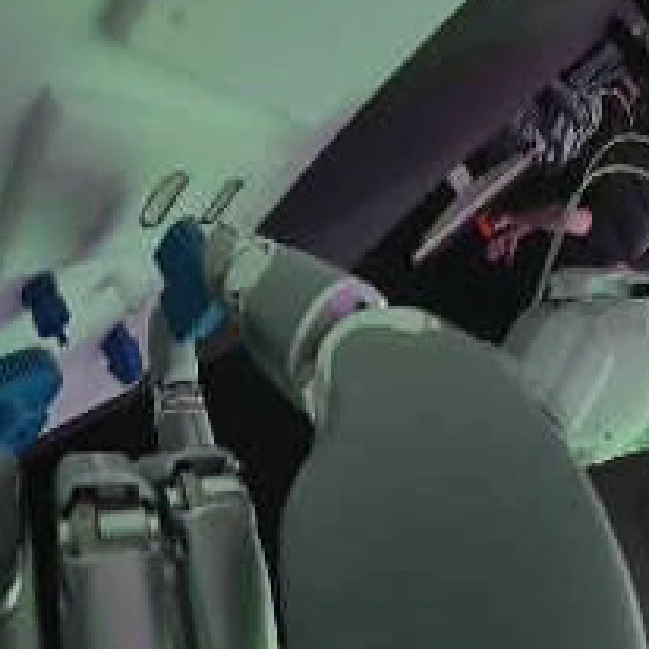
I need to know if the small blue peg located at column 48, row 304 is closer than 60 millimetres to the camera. Nope.
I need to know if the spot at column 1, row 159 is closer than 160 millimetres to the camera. Yep.
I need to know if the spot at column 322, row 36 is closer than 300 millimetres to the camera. Yep.
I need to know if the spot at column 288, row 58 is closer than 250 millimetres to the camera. Yep.
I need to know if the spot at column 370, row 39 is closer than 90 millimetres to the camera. Nope.
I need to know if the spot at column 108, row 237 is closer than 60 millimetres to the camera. Nope.
